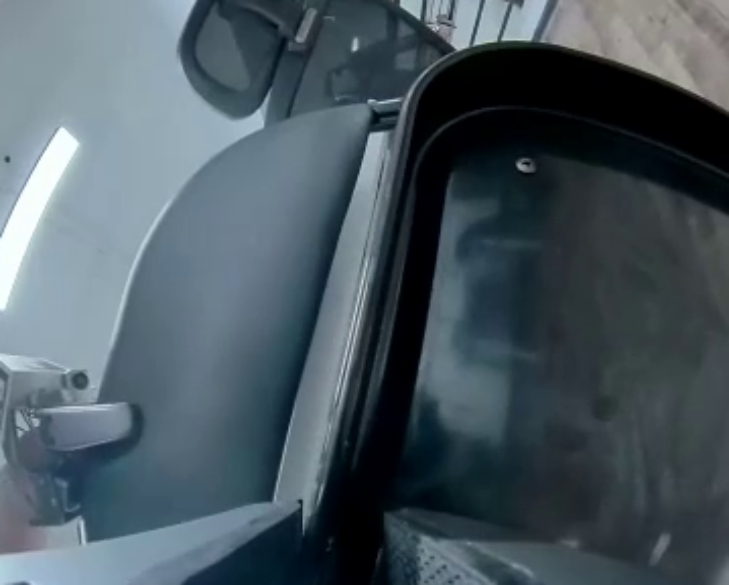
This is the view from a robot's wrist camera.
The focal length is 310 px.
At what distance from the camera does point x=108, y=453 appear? about 159 mm
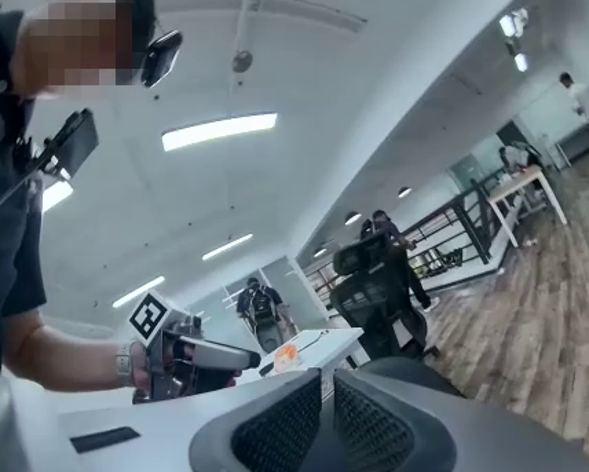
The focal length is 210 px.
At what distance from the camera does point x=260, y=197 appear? about 4983 mm
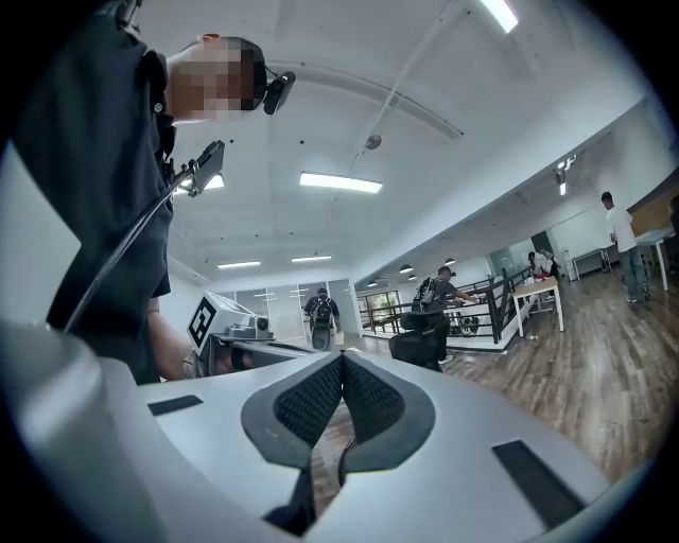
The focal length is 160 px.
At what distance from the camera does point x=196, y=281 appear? about 4330 mm
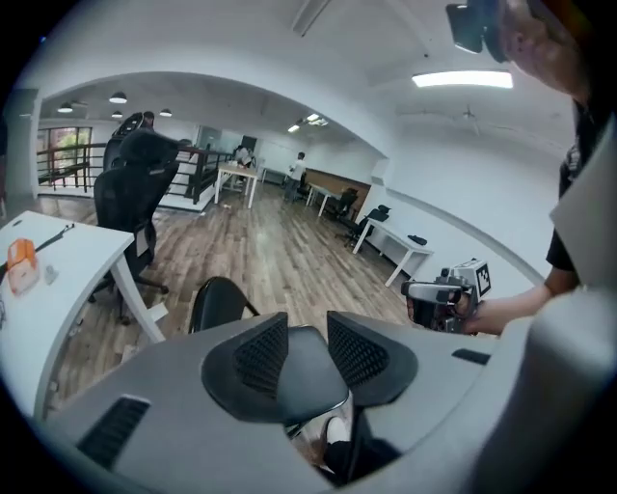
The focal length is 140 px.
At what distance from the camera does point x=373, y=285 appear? about 1974 mm
